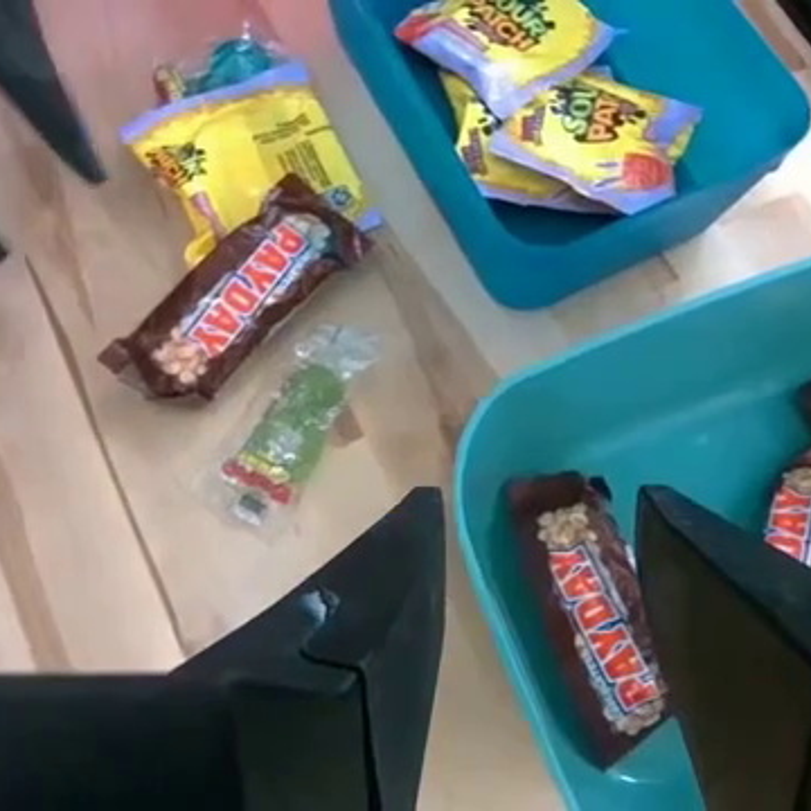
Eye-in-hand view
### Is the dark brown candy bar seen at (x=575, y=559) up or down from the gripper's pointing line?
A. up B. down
B

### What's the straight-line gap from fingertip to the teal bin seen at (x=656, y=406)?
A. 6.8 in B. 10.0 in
A

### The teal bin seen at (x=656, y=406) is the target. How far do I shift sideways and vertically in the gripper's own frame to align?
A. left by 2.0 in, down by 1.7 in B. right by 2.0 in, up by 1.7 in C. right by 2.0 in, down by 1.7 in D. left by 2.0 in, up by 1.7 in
C

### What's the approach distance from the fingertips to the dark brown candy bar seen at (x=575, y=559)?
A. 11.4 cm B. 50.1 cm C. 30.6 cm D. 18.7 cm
A

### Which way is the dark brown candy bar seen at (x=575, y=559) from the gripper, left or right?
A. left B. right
B

